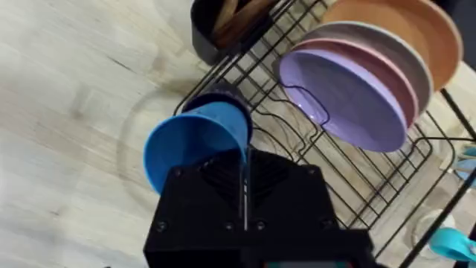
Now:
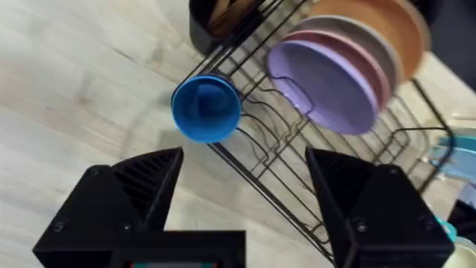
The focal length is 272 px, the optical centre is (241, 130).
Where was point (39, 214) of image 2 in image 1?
[33, 238]
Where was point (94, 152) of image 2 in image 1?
[90, 170]
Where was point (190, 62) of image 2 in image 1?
[193, 69]
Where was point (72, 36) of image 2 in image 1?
[65, 45]
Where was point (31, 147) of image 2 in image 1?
[23, 166]
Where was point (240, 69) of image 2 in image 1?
[248, 77]
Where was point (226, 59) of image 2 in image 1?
[232, 67]
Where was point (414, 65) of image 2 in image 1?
[448, 77]
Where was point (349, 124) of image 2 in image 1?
[369, 139]
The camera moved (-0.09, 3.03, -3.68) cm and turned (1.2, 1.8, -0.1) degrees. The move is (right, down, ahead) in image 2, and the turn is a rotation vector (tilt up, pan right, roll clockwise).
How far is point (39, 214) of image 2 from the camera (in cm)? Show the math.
In image 1: (33, 238)
Lens distortion: small
With the camera's turn undone = (33, 238) rotated by (-1.2, -1.8, 0.1) degrees = (17, 247)
Shift in y = 247 − 214 = 33 px
Pixels from centre = 247 − 130 = 117 px
Depth = (focal length × move down − pixels from centre × move ahead) / shift = (272 × 3.03 − 117 × (-3.68)) / 33 = (824.16 − (-430.56)) / 33 = 1254.72 / 33 = 38.0 cm
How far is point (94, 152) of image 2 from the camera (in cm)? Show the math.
In image 1: (90, 170)
Lens distortion: small
With the camera's turn undone = (90, 170) rotated by (-1.2, -1.8, 0.1) degrees = (78, 176)
Shift in y = 176 − 152 = 24 px
Pixels from centre = 176 − 130 = 46 px
Depth = (focal length × move down − pixels from centre × move ahead) / shift = (272 × 3.03 − 46 × (-3.68)) / 24 = (824.16 − (-169.28)) / 24 = 993.44 / 24 = 41.4 cm
